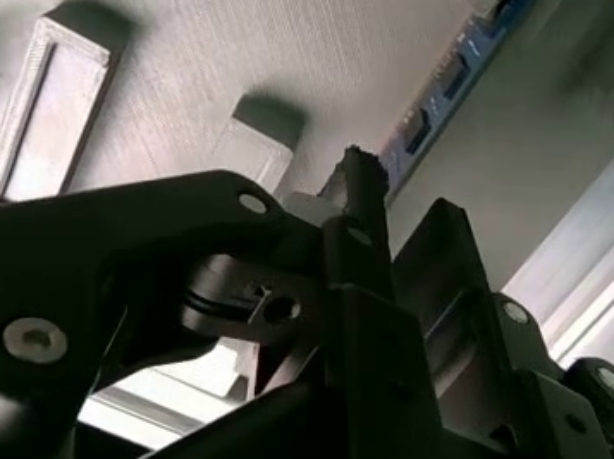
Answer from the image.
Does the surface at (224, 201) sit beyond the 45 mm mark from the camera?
Yes
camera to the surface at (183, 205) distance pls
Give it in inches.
4.1 in
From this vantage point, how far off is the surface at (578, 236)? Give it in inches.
7.5 in
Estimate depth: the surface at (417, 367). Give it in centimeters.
9.1 cm
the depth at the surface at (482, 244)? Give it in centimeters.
18.8 cm
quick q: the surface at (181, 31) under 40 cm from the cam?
Yes
